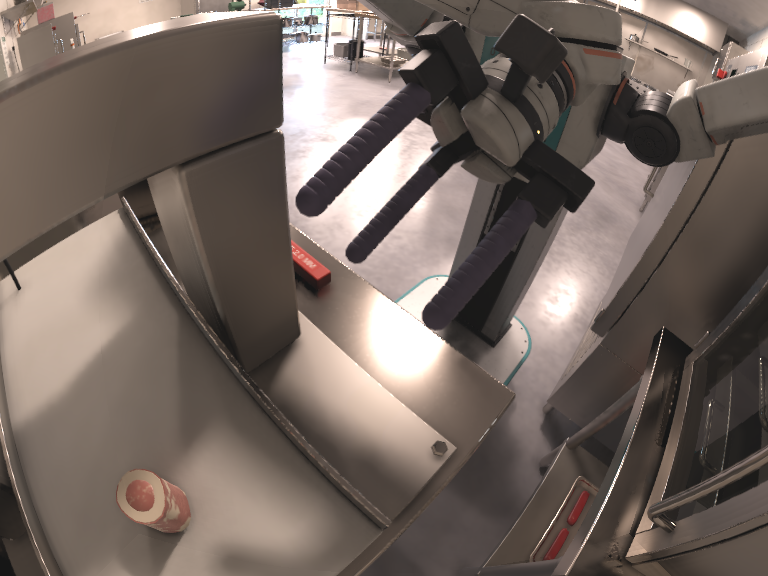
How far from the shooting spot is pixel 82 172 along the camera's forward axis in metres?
0.132

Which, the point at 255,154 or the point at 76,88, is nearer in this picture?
the point at 76,88

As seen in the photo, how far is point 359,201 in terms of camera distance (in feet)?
7.182

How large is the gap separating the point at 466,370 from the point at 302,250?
0.255 meters

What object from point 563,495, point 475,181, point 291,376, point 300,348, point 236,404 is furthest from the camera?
point 475,181

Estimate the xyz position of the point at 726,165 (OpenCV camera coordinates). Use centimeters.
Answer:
(71.8, -25.7, 48.8)

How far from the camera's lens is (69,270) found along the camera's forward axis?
33.1 centimetres

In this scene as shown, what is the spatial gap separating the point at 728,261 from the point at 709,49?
245.98 inches

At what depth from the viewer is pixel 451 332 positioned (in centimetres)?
123.5

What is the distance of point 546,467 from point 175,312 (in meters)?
1.338

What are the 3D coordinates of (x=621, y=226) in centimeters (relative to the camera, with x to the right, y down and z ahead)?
(188.7, -48.9, 243.3)

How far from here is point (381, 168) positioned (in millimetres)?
2517

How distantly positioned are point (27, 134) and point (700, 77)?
7352mm

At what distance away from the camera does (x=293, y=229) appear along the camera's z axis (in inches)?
20.67

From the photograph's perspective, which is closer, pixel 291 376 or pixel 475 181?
pixel 291 376

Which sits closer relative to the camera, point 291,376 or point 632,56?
point 291,376

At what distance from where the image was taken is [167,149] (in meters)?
0.165

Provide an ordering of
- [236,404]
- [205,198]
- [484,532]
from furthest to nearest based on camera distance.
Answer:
[484,532] > [236,404] > [205,198]

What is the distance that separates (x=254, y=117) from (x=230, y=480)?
245mm

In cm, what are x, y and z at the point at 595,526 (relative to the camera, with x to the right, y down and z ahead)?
(30.7, 34.6, 38.4)

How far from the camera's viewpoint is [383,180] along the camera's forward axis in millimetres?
2398

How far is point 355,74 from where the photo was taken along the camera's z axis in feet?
14.711

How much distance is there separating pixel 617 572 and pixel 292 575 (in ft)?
1.565
